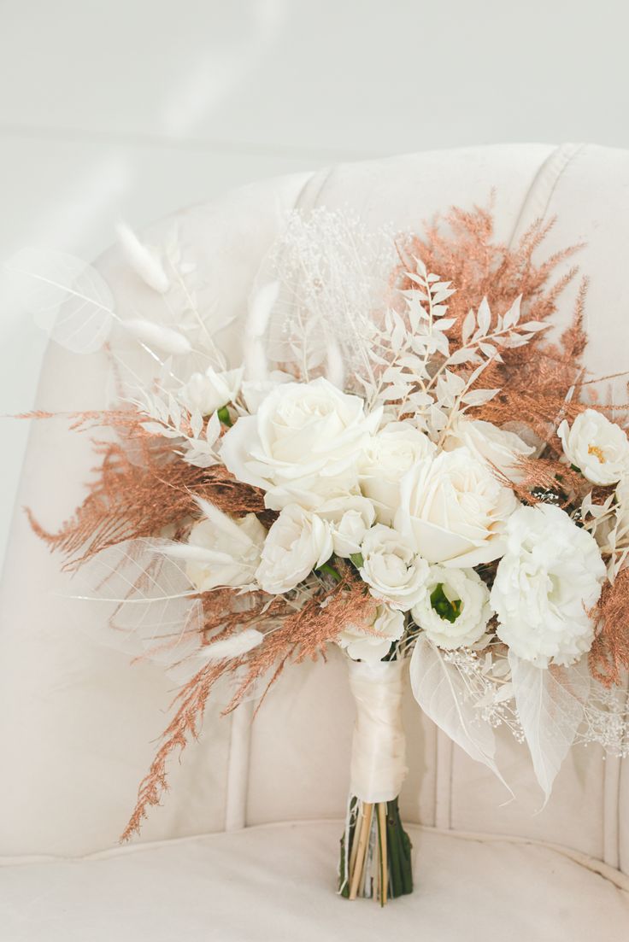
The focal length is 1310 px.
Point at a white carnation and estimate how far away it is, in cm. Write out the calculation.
Pixel: (547, 587)
Edge pixels: (545, 666), (547, 506)
Size in the image = √((547 - 545)² + (666 - 506)²) = 160 px
True size ≈ 7.7 cm
Depth = focal length · true size / size in the image = 1310 · 7.7 / 160 = 63.0 cm
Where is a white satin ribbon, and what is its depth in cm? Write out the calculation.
Pixel: (377, 731)
Edge pixels: (377, 801), (379, 661)
Size in the image = √((379 - 377)² + (801 - 661)²) = 140 px
True size ≈ 7.6 cm
Depth = focal length · true size / size in the image = 1310 · 7.6 / 140 = 71.1 cm
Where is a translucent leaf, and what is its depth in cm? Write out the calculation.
Pixel: (64, 298)
Edge pixels: (19, 252), (106, 339)
Size in the image = √((106 - 19)² + (339 - 252)²) = 123 px
True size ≈ 7.2 cm
Depth = focal length · true size / size in the image = 1310 · 7.2 / 123 = 76.7 cm
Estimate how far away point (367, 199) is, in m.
0.801
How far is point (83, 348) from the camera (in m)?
0.777
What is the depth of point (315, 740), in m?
0.809
